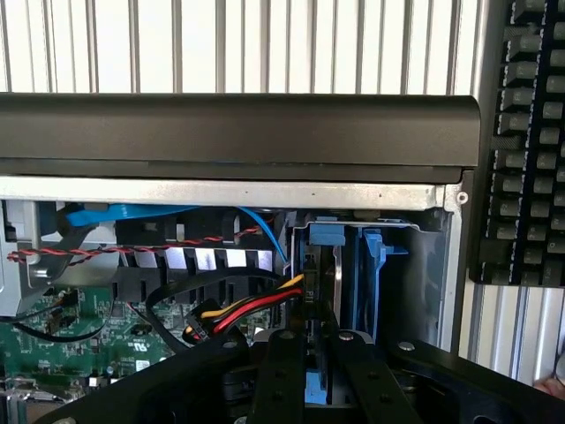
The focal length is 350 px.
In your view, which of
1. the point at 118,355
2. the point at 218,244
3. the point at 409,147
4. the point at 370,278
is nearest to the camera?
the point at 409,147

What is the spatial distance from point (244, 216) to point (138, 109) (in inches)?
3.55

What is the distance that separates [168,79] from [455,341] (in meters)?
0.31

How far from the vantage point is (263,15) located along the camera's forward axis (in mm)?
310

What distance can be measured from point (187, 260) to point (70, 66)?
23.5cm

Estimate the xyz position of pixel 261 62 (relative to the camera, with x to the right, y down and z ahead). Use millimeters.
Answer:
(-19, -140, 315)

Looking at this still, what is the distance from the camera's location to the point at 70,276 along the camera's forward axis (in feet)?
1.10

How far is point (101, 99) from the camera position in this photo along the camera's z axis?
152mm

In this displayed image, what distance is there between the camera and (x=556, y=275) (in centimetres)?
28.3

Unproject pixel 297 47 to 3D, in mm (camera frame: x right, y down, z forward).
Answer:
(14, -152, 312)

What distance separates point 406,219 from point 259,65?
0.721 feet

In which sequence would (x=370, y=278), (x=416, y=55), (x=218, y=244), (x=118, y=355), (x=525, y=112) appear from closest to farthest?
(x=370, y=278) < (x=218, y=244) < (x=525, y=112) < (x=416, y=55) < (x=118, y=355)

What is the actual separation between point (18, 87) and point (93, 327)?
0.24 metres

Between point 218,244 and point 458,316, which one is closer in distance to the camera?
point 458,316

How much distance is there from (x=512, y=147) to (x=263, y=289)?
229 millimetres

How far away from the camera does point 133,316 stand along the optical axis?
0.33 meters

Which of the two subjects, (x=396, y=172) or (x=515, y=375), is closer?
(x=396, y=172)

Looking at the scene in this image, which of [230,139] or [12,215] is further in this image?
[12,215]

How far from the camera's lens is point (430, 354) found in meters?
0.10

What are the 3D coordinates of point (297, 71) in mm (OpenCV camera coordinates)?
(14, -131, 315)

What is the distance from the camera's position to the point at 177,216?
0.22m

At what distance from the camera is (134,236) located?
22.8 centimetres

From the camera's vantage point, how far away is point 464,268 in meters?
0.15
